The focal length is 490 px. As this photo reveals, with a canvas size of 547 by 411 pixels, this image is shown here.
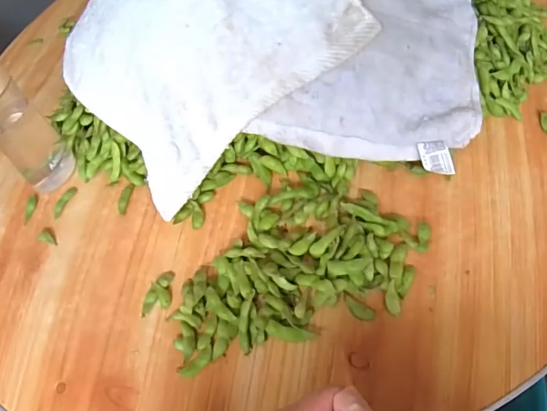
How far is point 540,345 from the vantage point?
1.170ft

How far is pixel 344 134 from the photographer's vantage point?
1.505 ft

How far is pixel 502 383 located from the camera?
13.71 inches

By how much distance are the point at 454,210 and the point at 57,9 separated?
36.37 inches

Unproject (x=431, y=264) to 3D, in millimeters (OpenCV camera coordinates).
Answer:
(143, 52, 424)

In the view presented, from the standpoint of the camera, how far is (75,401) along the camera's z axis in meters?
0.426

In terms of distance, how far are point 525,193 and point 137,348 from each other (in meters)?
0.410

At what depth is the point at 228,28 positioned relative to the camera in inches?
17.52

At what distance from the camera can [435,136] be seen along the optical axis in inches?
17.88

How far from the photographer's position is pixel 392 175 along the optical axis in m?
0.487

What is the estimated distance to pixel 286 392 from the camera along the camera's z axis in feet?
1.276

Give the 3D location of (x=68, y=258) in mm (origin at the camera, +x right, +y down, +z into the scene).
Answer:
(-238, 55, 527)

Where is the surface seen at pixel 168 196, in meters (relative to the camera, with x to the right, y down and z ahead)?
(-0.109, -0.011, 0.503)

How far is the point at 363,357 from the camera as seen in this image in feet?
1.282
